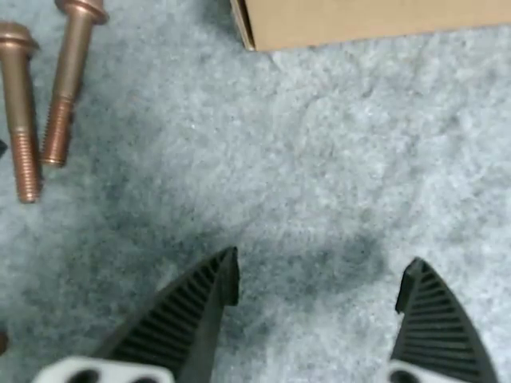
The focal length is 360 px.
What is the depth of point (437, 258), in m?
0.132
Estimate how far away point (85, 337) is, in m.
0.139
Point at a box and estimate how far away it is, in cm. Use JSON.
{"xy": [270, 24], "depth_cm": 13.0}
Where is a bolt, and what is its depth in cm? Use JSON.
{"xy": [18, 45], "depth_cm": 14.7}
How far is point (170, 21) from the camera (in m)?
0.153
